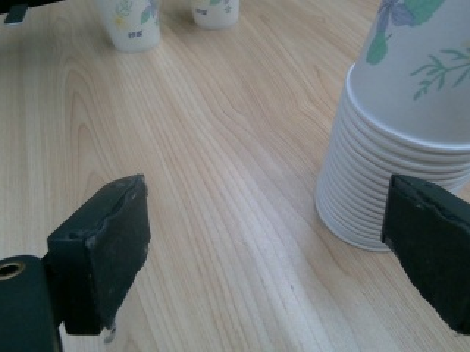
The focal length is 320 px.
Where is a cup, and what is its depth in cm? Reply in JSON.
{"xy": [129, 16], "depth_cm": 31.4}
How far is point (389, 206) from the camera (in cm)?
9.3
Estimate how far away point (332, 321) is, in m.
0.175
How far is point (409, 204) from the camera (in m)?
0.084
